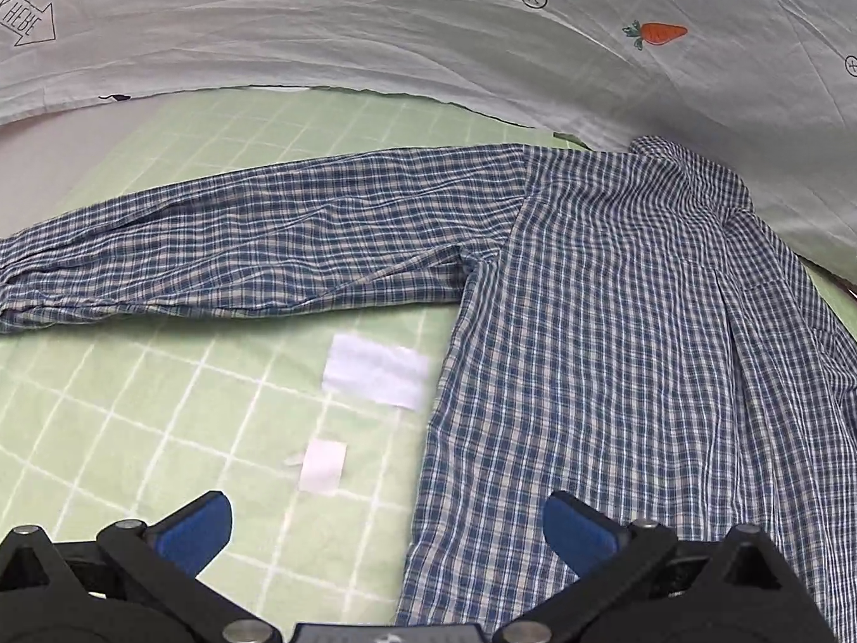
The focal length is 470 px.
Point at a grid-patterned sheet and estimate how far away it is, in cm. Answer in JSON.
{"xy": [69, 430], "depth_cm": 21.7}
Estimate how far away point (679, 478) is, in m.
0.256
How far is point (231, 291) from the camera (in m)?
0.255
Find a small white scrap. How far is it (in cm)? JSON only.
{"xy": [361, 367], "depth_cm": 26.6}
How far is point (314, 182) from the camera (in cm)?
33.3
